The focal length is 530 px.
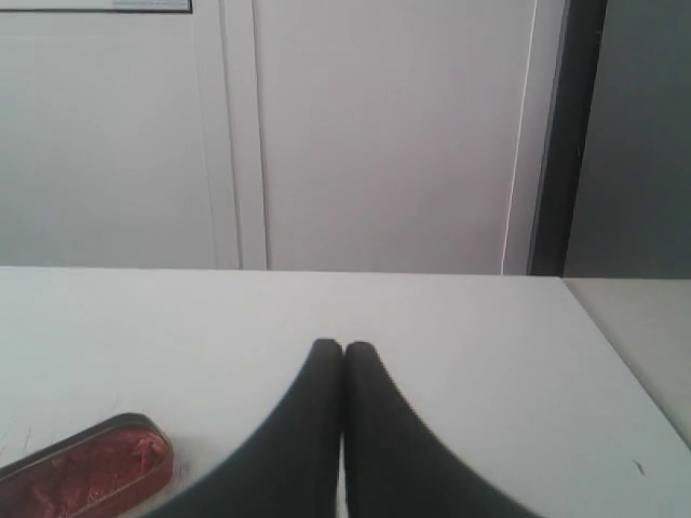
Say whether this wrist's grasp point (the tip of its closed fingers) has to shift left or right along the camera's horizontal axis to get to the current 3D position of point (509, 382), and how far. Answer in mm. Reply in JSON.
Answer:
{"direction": "right", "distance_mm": 154}

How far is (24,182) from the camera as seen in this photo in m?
0.861

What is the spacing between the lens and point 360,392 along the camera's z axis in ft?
0.321

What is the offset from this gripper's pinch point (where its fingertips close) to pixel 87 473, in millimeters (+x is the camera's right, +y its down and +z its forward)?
(-203, 152, 303)

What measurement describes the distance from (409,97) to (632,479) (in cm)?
56.3

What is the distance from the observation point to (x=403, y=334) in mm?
592

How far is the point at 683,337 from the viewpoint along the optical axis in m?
0.553

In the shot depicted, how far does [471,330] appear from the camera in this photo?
0.590m

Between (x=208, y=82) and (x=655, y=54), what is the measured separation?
58.0cm

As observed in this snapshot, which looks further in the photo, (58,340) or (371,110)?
(371,110)

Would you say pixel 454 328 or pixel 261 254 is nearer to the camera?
pixel 454 328

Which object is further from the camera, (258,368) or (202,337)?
(202,337)

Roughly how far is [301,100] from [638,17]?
444mm

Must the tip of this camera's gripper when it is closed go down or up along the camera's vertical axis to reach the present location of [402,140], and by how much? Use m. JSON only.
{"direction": "up", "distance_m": 0.182}

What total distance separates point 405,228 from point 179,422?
48.1 centimetres

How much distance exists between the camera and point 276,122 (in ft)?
2.642

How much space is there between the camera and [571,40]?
0.726m

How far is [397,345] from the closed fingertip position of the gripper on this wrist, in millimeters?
462

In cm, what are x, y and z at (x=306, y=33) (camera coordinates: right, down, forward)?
(-5.4, -28.9, 75.9)

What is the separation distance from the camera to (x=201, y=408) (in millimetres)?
500

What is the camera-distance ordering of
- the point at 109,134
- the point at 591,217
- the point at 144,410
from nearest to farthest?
the point at 144,410 → the point at 591,217 → the point at 109,134

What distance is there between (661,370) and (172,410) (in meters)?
0.461

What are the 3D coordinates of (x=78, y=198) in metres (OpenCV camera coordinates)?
(-0.427, -0.064, 0.862)

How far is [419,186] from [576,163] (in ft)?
0.751

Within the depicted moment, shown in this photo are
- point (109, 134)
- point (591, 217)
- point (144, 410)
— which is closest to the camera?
point (144, 410)

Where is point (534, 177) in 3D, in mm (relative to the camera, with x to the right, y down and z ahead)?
(293, -93, 822)

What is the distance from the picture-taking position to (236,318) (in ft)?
2.122
